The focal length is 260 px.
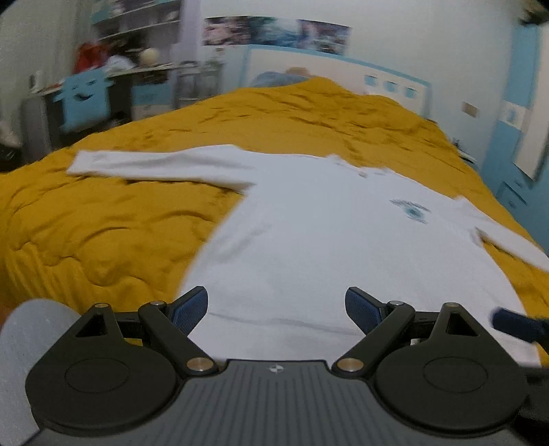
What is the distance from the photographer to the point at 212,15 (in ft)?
5.150

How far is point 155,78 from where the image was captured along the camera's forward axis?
1608 mm

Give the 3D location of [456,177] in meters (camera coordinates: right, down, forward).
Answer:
(0.663, -0.184, 0.760)

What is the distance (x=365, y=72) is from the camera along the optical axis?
1.527 meters

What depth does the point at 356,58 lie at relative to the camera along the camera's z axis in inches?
59.49

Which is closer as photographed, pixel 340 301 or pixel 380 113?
pixel 340 301

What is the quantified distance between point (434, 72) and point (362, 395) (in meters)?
2.117

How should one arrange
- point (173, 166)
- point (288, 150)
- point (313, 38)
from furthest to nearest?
point (313, 38) > point (288, 150) > point (173, 166)

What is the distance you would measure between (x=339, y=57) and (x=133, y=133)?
5.196 feet

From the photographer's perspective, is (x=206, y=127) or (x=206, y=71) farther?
(x=206, y=71)

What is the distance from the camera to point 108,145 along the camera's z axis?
1.854ft

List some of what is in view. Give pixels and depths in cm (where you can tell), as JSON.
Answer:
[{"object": "white long-sleeved sweatshirt", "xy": [326, 240], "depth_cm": 36.6}, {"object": "grey-clad knee", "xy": [21, 343]}, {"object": "mustard-yellow bedspread", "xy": [103, 233], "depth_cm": 31.7}]

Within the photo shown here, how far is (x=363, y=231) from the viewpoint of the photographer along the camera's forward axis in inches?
15.60

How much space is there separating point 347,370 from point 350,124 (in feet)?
4.285

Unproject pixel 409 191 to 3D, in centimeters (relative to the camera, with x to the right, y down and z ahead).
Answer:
(32.0, -8.6, 55.4)

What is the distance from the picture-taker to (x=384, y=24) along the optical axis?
4.285ft

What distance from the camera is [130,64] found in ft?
5.207

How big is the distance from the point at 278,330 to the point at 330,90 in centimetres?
150.5
